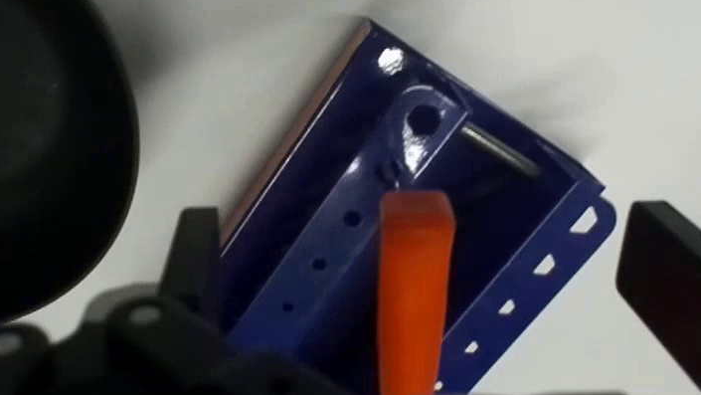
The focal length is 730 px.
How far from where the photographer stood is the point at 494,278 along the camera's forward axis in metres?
0.308

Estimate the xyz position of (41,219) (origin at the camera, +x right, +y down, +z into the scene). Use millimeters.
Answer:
(-141, 10, 327)

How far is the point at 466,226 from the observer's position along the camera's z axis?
330mm

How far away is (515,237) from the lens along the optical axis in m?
0.312

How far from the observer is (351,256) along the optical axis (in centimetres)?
30.1

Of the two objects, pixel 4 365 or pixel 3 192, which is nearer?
pixel 4 365

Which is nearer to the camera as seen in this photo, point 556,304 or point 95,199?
point 95,199

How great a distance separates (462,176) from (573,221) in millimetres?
51

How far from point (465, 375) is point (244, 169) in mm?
137

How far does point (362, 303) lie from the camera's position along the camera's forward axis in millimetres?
317

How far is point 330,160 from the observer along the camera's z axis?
307 millimetres

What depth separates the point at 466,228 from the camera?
32.9cm

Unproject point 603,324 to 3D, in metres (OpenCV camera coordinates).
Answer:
(0.125, 0.064, 0.368)

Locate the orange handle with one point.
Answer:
[415, 299]

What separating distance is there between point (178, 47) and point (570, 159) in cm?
17.8

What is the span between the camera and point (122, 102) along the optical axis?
28.1 cm

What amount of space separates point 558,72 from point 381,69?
8.4 cm
